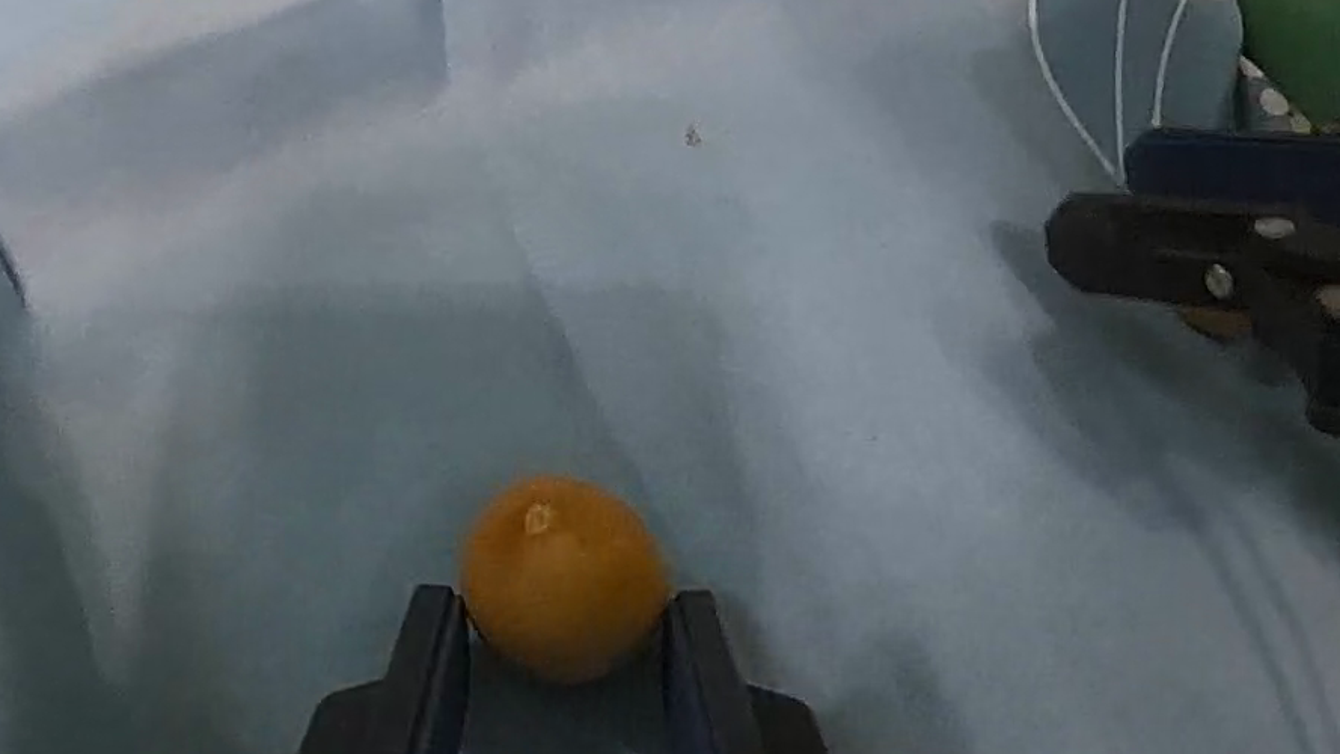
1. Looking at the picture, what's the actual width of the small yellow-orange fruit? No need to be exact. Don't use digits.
twenty-six millimetres
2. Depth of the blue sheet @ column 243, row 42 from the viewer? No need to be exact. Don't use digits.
one hundred forty-nine millimetres
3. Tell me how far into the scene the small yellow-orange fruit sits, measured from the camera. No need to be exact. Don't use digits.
one hundred ten millimetres
